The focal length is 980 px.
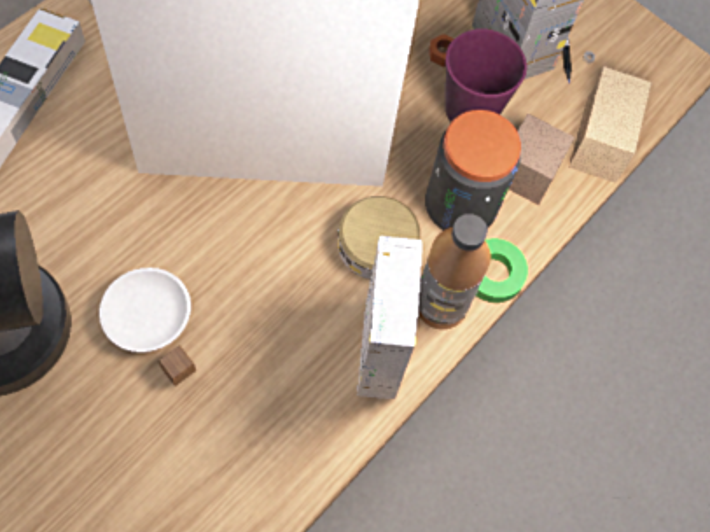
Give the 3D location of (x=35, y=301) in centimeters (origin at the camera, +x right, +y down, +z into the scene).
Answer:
(-27.4, 2.9, 87.1)

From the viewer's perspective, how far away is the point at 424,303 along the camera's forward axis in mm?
975

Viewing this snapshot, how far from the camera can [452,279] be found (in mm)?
889

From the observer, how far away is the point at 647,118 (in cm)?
112.5

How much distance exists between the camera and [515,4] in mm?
1032

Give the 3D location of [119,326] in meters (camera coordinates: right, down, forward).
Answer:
(-0.229, 0.057, 0.984)

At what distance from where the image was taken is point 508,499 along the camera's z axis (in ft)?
5.328

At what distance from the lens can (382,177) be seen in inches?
41.28

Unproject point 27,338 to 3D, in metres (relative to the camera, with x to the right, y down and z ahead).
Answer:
(-0.304, 0.066, 0.943)

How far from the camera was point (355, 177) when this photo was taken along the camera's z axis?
1.050 metres

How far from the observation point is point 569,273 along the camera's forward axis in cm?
178.6

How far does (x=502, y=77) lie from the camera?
3.542ft
